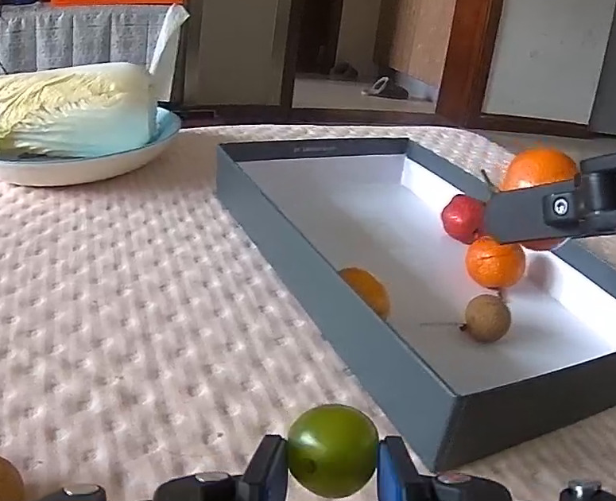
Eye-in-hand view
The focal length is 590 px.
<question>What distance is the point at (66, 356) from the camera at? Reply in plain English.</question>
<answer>Depth: 27 cm.</answer>
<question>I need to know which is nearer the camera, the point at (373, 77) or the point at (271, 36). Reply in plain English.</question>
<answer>Looks like the point at (271, 36).</answer>
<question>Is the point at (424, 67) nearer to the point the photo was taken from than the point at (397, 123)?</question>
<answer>no</answer>
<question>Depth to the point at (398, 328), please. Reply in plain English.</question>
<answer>I'd say 31 cm.</answer>
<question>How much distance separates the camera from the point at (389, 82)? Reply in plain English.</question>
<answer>The point at (389, 82) sits about 330 cm away.</answer>
